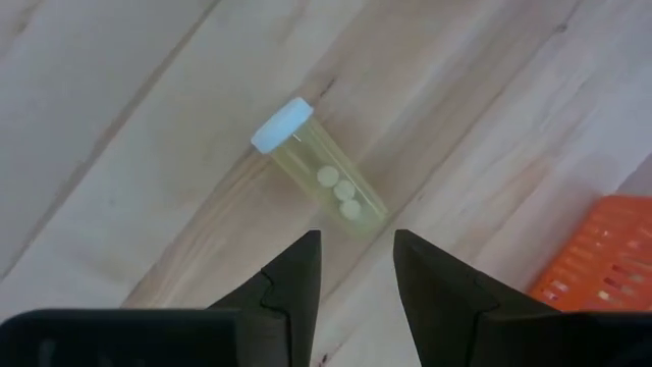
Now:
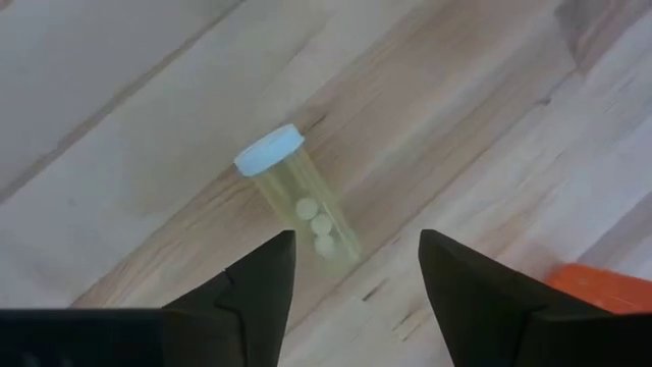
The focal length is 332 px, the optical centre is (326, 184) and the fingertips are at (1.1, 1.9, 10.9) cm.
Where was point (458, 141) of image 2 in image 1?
[472, 85]
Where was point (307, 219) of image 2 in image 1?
[329, 187]
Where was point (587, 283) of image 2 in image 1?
[631, 213]
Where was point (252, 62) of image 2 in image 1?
[253, 40]
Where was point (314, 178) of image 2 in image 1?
[330, 147]
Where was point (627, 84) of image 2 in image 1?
out of view
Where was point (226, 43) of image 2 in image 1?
[226, 25]
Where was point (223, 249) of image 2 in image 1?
[256, 225]
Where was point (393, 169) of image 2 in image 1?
[408, 125]
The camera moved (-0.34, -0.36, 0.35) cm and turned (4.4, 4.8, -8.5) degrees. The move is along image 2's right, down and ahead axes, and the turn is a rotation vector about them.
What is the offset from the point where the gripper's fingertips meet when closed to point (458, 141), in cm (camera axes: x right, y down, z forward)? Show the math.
Match in image 1: (472, 85)
Lens distortion: small
With the camera's turn undone = (472, 85) rotated by (-4.4, -4.8, 8.5) degrees = (448, 134)
Disparity in x = 448 - 458 = -10 px
Pixels from centre = 448 - 326 = 122 px
Depth = (focal length * move right - pixels from centre * move ahead) / disparity = (332 * (-0.34) - 122 * 0.35) / (-10) = (-112.88 - 42.7) / (-10) = -155.58 / (-10) = 15.6 cm
Right of the camera = (x - centre x) * depth / focal length = (458 - 326) * 15.6 / 332 = 6.2 cm
Down from the camera = (y - centre y) * depth / focal length = (141 - 184) * 15.6 / 332 = -2.0 cm
Offset = (right, down, depth) - fingertips = (6.2, -2.0, 15.6) - (1.1, 1.9, 10.9) = (5.1, -3.9, 4.7) cm
Would the fingertips close on that exact spot? no
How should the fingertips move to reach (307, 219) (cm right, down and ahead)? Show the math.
Match in image 1: (329, 187)
Lens distortion: small
With the camera's turn undone = (329, 187) rotated by (-4.4, -4.8, 8.5) degrees = (299, 211)
Disparity in x = 299 - 307 = -8 px, too small to triangulate
Estimated depth ≈ 14.9 cm
Right of the camera = (x - centre x) * depth / focal length = (307 - 326) * 14.9 / 332 = -0.9 cm
Down from the camera = (y - centre y) * depth / focal length = (219 - 184) * 14.9 / 332 = 1.6 cm
Offset = (right, down, depth) - fingertips = (-0.9, 1.6, 14.9) - (1.1, 1.9, 10.9) = (-2.0, -0.3, 4.0) cm
Would the fingertips close on that exact spot? no
